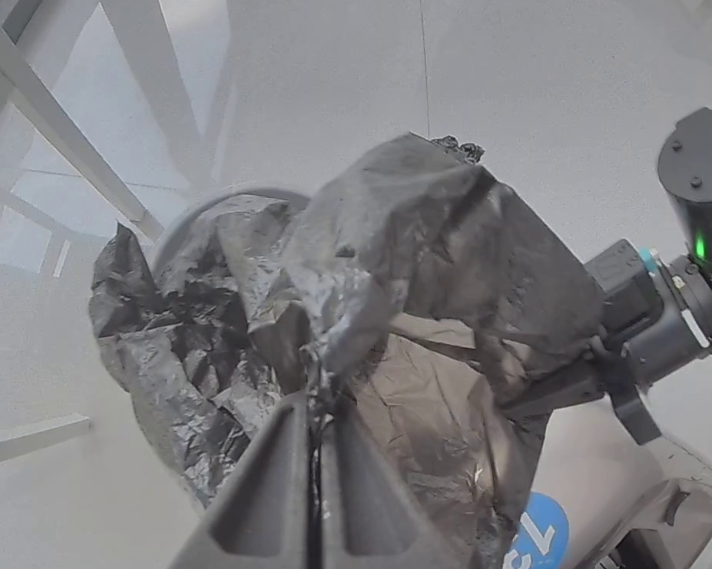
Tell me which of the surface at (551, 131) and the surface at (39, 360) sits nearer to the lens.
The surface at (39, 360).
If I'm looking through this camera, how far away is the surface at (641, 54), in cm?
Around 86.7 cm.
Depth ordering question: the surface at (134, 468) in front of the surface at (163, 118) relative to the camera? Yes or no?
Yes.
Not the pixel distance, the real one: how far is the surface at (641, 54) from the surface at (39, 360), in cm?
Around 152.9 cm.
In this picture, how far from the camera is the surface at (11, 262), in cm?
Around 50.9 cm.
